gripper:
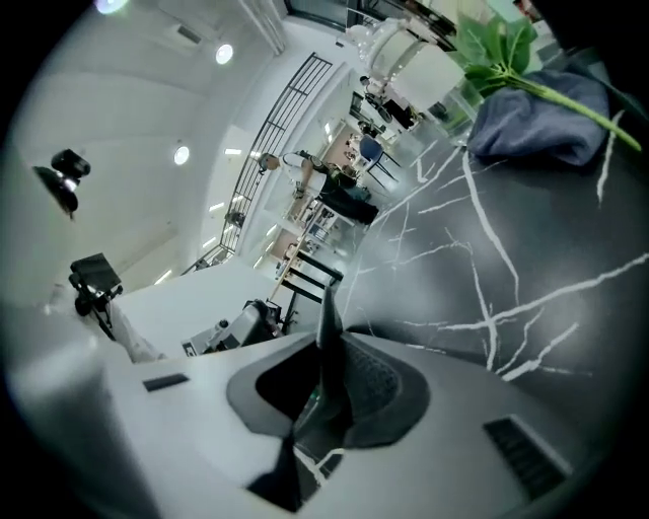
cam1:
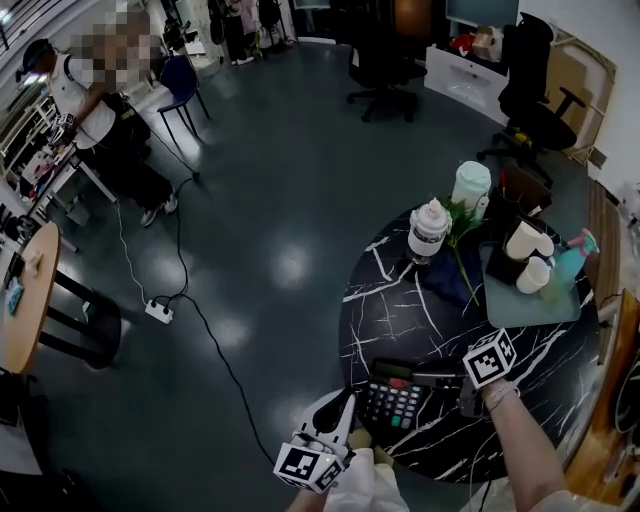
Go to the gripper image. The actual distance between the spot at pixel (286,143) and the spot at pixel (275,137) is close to 0.41 meters.
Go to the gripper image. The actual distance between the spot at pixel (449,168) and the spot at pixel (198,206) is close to 6.01 meters.
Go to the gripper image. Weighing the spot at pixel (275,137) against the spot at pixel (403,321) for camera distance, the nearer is the spot at pixel (403,321).
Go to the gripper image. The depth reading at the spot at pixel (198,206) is 3.94 meters.
